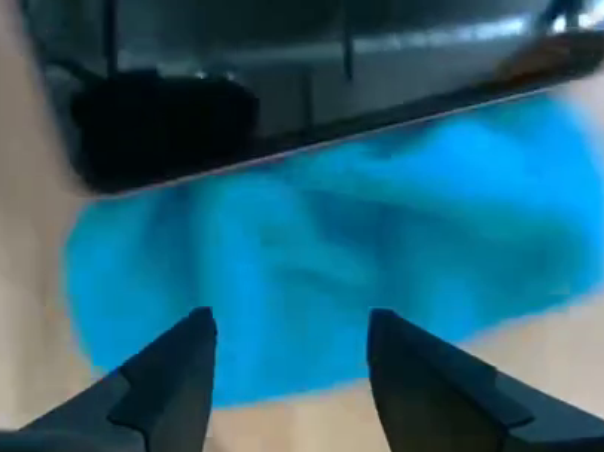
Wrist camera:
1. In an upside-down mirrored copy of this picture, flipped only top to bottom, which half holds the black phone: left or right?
left
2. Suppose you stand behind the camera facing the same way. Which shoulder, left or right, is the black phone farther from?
right
